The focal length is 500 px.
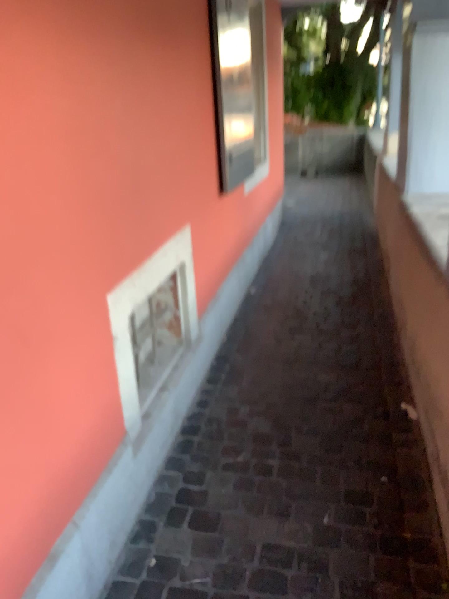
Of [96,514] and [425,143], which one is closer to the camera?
[96,514]

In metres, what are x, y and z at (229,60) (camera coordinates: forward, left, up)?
(2.86, -0.03, 1.32)

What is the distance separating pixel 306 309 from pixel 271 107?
7.69ft

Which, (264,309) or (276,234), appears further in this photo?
(276,234)

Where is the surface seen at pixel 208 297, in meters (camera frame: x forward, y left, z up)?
(2.82, 0.09, -0.02)

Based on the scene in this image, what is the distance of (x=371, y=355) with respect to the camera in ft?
8.52

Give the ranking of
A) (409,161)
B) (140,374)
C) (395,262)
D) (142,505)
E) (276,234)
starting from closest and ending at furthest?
(142,505), (140,374), (395,262), (409,161), (276,234)

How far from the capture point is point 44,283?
1.18 m

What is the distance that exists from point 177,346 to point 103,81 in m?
1.27

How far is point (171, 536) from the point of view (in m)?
1.62

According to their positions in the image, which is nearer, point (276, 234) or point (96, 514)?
point (96, 514)

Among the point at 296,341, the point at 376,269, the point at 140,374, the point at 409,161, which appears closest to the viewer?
the point at 140,374

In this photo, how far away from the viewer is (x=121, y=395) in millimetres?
1639

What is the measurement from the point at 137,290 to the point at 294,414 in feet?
3.00

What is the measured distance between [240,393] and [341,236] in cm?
263

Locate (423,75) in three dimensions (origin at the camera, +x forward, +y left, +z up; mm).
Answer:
(2908, -1153, 1258)

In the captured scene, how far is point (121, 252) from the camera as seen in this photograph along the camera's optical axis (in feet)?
5.33

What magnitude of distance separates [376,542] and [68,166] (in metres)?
1.42

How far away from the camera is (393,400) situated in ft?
7.30

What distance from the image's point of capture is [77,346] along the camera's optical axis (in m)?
1.35

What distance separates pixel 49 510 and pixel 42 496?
0.17 ft

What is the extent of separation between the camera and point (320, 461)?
6.22 feet

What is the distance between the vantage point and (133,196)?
1697mm
